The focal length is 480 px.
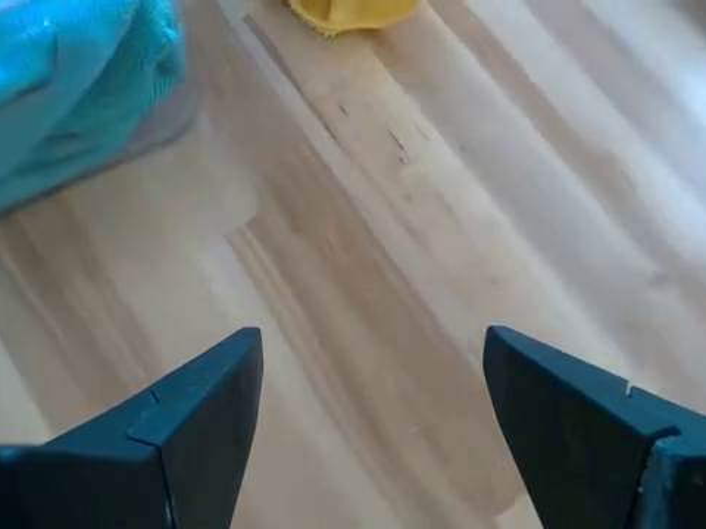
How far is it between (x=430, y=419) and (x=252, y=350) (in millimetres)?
139

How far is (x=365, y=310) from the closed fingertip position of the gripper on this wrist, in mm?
108

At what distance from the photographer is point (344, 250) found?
0.224 meters

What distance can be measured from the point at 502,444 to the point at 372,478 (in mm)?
58

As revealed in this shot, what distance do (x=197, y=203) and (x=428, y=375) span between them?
0.435ft

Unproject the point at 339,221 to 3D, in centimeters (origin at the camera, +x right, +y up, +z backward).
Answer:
(-0.7, 2.1, -22.7)

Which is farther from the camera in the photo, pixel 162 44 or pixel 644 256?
pixel 644 256

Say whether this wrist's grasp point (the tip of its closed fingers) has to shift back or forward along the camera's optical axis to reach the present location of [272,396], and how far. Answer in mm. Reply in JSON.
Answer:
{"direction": "forward", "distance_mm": 96}

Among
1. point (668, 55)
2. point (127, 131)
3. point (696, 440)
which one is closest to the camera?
point (696, 440)

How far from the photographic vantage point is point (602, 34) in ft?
0.875

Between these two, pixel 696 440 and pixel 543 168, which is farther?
pixel 543 168

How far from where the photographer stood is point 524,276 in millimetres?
229

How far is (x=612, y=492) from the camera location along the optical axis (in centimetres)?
6.6

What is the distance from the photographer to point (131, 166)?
22.4 centimetres

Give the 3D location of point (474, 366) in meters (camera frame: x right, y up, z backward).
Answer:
(0.054, -0.046, -0.216)

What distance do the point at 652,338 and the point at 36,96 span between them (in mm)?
270

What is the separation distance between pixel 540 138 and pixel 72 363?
0.808 ft

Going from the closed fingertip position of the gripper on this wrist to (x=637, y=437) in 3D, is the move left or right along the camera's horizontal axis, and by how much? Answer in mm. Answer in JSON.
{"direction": "right", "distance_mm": 30}

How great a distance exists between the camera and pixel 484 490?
20.4 centimetres

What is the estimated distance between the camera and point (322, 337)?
21.3cm

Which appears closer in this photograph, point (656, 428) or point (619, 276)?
point (656, 428)

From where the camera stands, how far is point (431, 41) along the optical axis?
25.6 cm

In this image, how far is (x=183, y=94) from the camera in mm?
236

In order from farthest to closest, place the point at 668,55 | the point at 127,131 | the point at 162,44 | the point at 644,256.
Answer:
1. the point at 668,55
2. the point at 644,256
3. the point at 127,131
4. the point at 162,44

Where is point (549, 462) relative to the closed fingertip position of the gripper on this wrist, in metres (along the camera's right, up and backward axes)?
(0.027, -0.014, 0.028)

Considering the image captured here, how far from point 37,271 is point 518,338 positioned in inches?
8.17

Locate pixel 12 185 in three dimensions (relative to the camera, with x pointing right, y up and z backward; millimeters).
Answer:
(-146, 34, -198)
